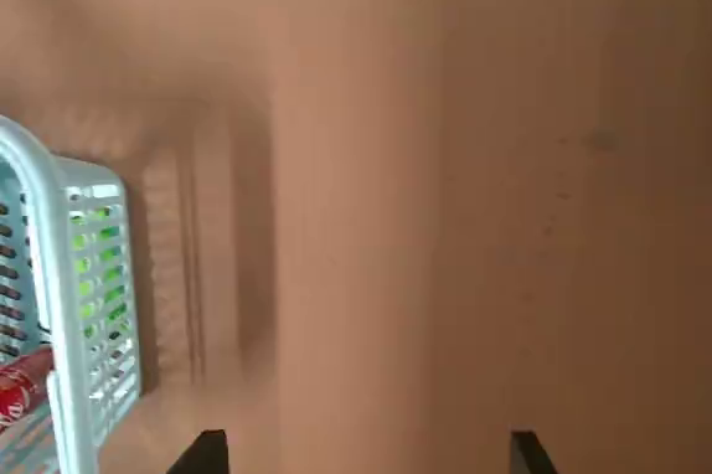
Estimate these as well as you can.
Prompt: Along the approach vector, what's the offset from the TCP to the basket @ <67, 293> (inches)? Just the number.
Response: 6.7

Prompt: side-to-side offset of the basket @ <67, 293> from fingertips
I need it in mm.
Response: 217 left

